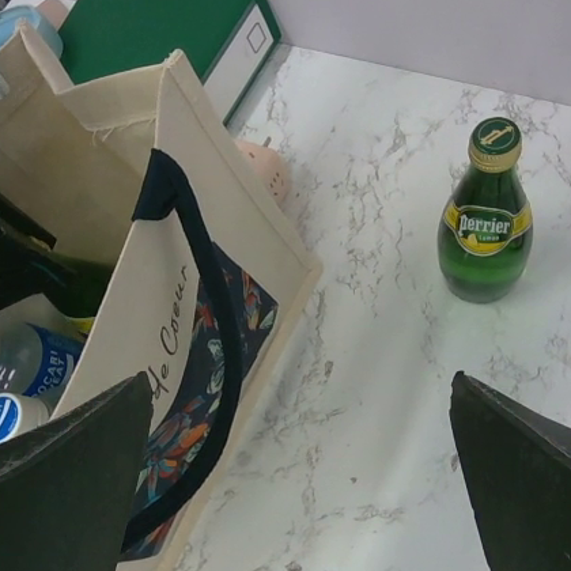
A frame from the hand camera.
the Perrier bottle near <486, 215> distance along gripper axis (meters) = 0.182
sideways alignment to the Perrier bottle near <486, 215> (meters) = right by 0.116
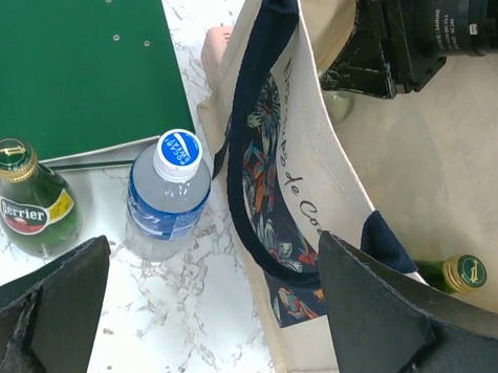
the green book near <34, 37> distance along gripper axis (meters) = 0.338
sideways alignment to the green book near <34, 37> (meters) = left by 0.198
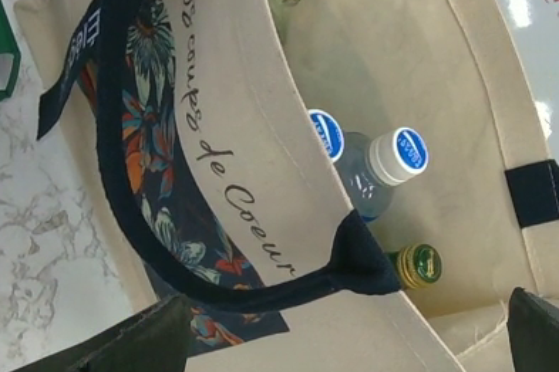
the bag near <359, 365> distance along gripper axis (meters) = 0.045
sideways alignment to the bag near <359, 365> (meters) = right by 0.005
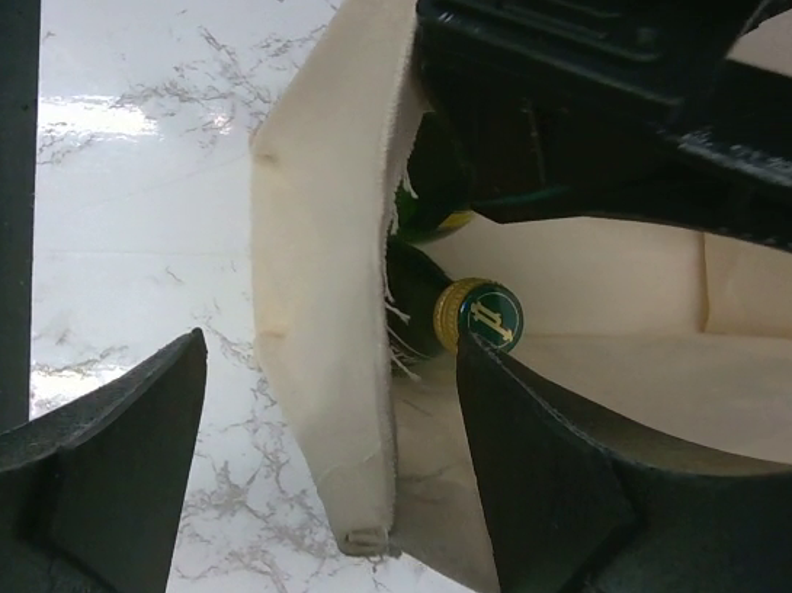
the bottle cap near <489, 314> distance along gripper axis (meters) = 0.029
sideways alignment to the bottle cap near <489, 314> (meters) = right by 0.051
